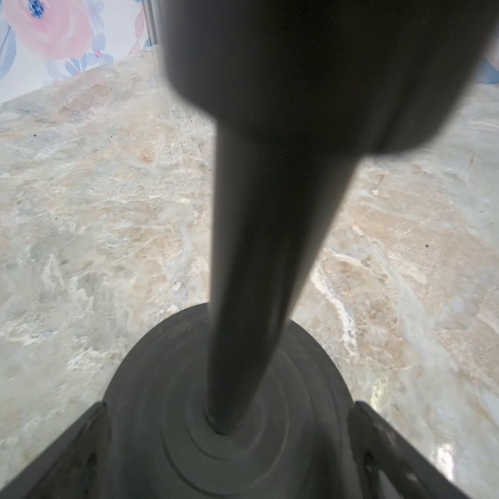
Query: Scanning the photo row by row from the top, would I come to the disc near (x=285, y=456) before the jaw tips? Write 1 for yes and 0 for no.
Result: 0
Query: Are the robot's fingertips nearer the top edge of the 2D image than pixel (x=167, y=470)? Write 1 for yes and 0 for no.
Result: 1
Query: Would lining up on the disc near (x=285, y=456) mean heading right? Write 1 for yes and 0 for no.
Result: 1
